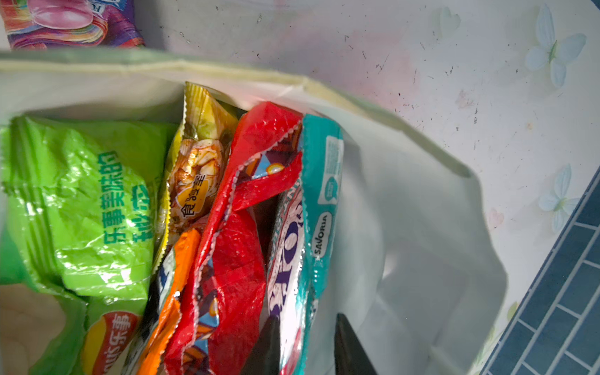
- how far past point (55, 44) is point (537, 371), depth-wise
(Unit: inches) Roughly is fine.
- 8 inches
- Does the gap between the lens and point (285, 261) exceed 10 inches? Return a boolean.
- false
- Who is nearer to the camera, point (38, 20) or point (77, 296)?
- point (77, 296)
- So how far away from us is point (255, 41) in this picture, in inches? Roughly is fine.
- 11 inches
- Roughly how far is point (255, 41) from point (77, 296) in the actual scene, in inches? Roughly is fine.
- 11 inches
